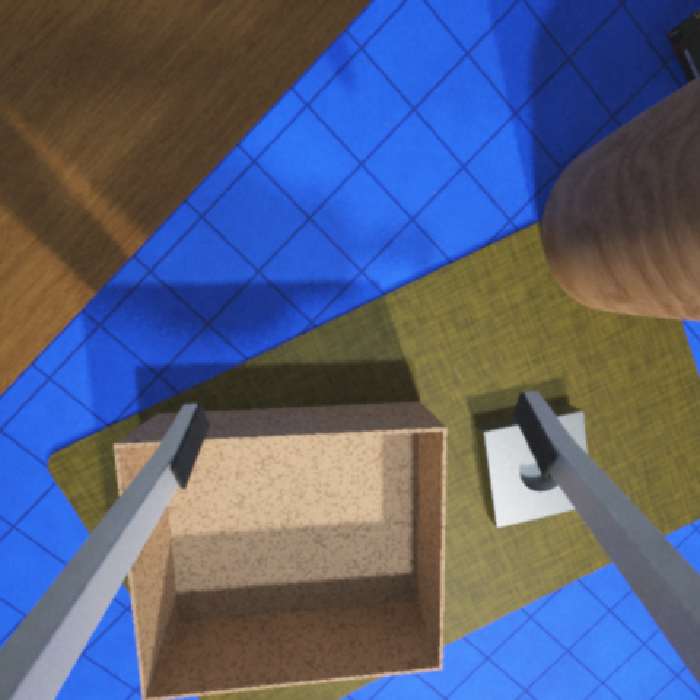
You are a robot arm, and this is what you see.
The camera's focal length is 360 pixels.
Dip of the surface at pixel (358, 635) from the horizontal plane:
90°
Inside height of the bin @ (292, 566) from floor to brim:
4 cm
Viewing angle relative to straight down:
9°
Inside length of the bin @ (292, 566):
14 cm
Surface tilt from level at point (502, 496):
0°
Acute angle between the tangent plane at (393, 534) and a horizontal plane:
0°
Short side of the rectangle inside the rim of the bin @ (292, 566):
13 cm
